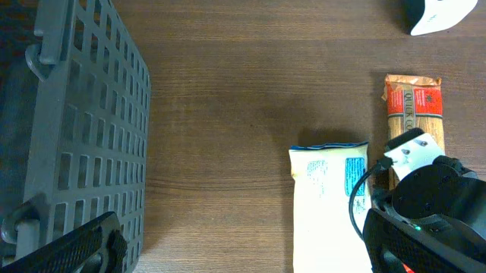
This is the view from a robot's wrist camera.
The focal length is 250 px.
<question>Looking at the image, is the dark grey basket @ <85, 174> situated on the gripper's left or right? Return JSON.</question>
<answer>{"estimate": "left"}</answer>
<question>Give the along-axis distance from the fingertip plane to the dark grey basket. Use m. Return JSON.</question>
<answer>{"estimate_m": 0.108}</answer>
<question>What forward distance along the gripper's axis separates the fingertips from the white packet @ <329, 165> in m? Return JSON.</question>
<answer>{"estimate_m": 0.254}</answer>
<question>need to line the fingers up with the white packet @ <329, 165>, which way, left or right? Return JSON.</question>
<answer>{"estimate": "right"}</answer>
